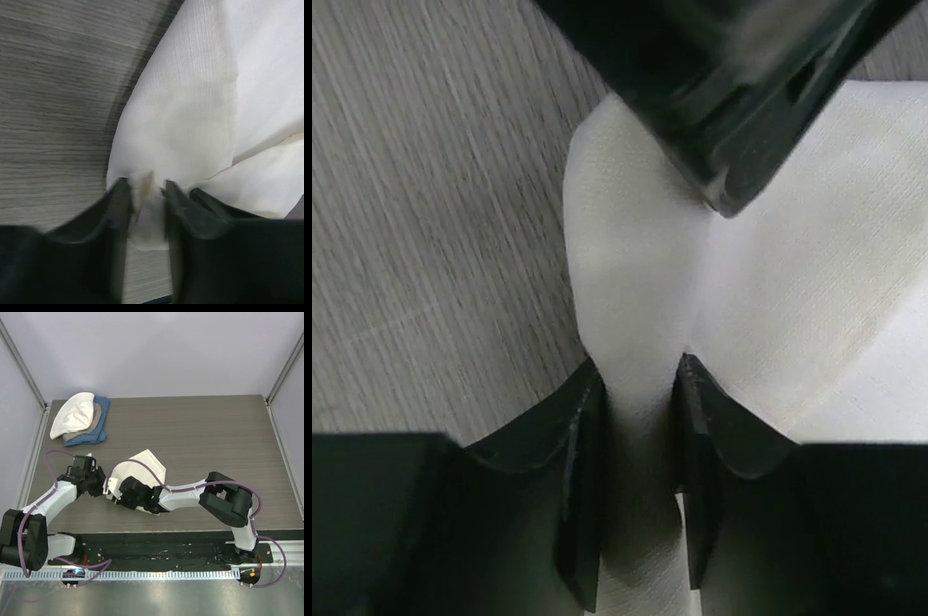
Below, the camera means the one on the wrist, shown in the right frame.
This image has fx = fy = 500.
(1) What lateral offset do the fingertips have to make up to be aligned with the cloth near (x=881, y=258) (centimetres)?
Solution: right: 7.8
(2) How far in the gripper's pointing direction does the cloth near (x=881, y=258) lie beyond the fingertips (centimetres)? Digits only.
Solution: 3.7
